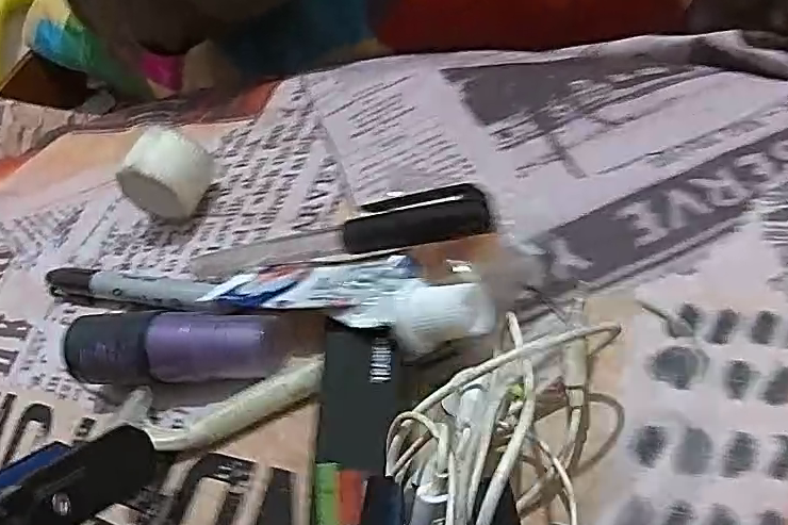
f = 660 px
How wide is the purple bottle at [112, 347], for grasping purposes (centimeters)?
Something like 2.2cm.
For this image, determine the depth of the purple bottle at [112, 347]. Measure in centimeters.
The purple bottle at [112, 347] sits about 20.3cm away.
i need the depth for the tape roll at [165, 174]
Measure in centimeters.
About 24.0cm from the camera.
